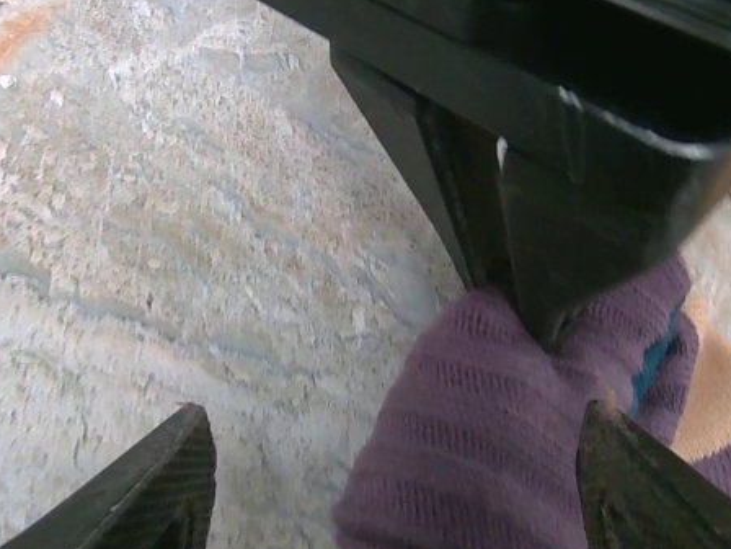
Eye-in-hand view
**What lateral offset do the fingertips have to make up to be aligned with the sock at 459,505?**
Right: 0.4 inches

